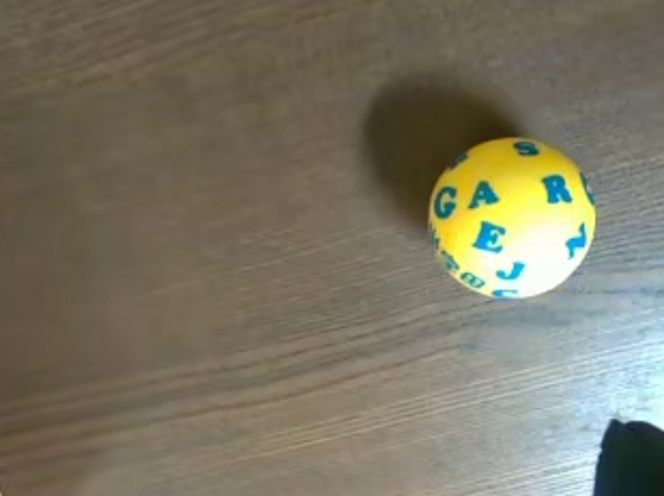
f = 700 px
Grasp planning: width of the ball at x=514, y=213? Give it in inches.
2.4
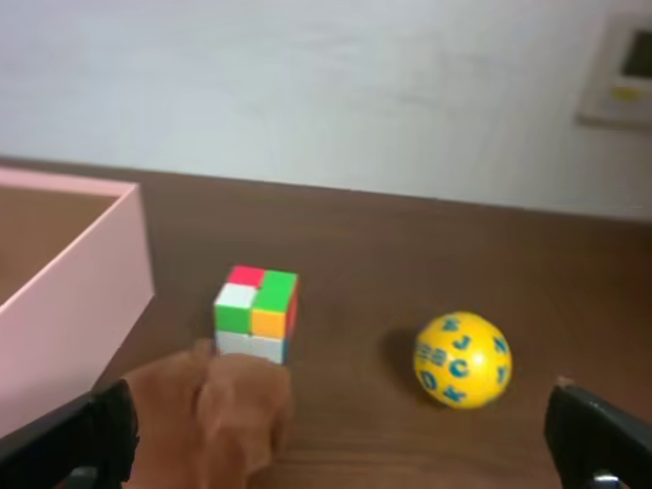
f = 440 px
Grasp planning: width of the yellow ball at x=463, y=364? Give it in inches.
2.4
